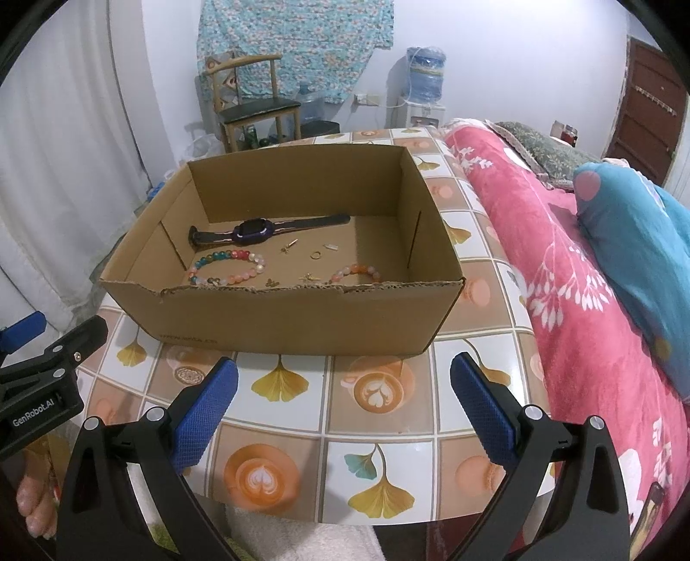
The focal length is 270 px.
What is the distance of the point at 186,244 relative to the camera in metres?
0.31

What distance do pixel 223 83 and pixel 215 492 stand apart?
1918 mm

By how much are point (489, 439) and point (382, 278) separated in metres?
0.24

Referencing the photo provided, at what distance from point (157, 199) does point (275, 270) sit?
17.1 cm

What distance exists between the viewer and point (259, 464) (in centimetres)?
18.0

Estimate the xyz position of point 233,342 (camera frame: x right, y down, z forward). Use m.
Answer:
(-0.100, 0.053, 0.228)

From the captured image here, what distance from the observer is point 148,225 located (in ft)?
0.75

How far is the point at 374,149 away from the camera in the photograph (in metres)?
0.29

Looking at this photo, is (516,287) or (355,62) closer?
(516,287)

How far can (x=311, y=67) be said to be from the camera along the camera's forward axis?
131.7cm

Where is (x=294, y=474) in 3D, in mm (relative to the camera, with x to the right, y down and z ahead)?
(-38, 156, 176)

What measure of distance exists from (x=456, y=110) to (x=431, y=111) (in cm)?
28.5

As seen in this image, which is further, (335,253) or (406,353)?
(335,253)

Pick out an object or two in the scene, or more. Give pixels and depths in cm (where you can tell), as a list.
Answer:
- smaller orange bead bracelet (355, 270)
- gold ring (316, 255)
- blue pillow (639, 242)
- multicoloured bead bracelet (227, 266)
- pink blanket (574, 277)
- dark watch (255, 227): 34.1 cm

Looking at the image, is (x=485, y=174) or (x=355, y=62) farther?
(x=355, y=62)

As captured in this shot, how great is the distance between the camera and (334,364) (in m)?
0.24

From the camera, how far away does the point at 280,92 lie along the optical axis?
1421 mm

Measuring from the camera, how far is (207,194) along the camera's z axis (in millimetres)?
337
